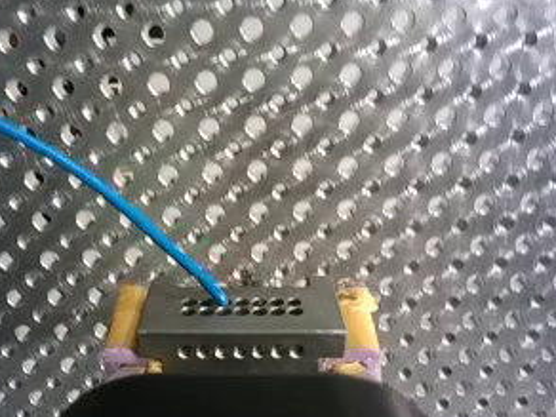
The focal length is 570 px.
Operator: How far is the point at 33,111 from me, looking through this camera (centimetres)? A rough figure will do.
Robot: approx. 24 centimetres
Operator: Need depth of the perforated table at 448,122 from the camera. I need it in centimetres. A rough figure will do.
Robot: approx. 25 centimetres
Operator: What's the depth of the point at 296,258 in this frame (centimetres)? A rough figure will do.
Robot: approx. 27 centimetres
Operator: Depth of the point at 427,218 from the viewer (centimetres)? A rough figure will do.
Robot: approx. 26 centimetres
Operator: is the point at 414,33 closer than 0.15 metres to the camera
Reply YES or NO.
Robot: NO
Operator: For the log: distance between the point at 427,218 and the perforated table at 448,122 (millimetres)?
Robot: approx. 43 millimetres
